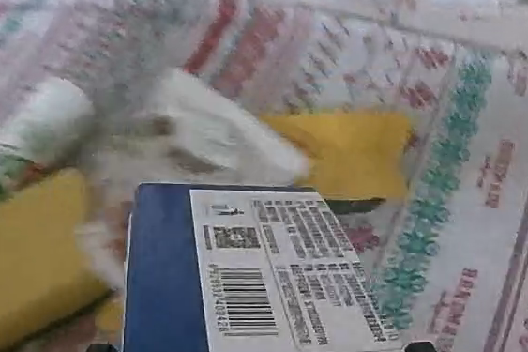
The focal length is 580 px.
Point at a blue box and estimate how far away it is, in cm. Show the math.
Location: (256, 337)
Endpoints: (124, 328), (388, 328)
Span in pixels = 388 - 124 = 264 px
Physical span: about 5.2 cm
Distance from the camera = focal length * physical span / span in pixels = 580 * 5.2 / 264 = 11.4 cm
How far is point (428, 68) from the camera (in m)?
0.29
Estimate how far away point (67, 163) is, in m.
0.29
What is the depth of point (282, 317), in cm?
11.3
